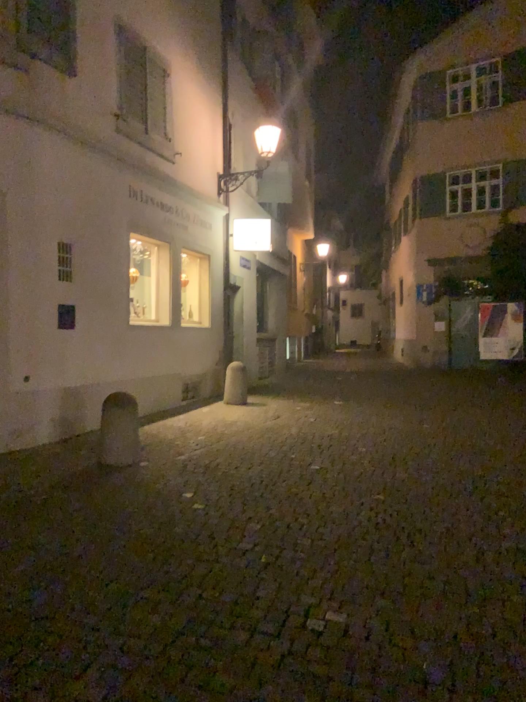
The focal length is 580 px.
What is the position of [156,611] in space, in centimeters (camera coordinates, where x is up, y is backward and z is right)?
(-135, -294, -53)

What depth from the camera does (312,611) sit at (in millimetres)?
2975

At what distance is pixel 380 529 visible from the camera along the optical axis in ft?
13.5

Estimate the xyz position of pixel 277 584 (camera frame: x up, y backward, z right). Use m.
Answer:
(-1.35, -3.27, 0.08)

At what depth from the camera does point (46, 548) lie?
3.64 metres

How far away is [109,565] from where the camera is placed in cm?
346

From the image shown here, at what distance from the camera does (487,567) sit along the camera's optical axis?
3.54m

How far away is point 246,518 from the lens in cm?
428

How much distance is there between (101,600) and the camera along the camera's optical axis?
3.03 meters

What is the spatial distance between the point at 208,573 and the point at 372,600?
0.94 m

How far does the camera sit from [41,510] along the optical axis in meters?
4.26

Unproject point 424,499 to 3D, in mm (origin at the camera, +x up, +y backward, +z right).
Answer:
(-1273, -4770, 1331)

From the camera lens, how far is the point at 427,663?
256 cm

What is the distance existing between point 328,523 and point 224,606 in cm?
139
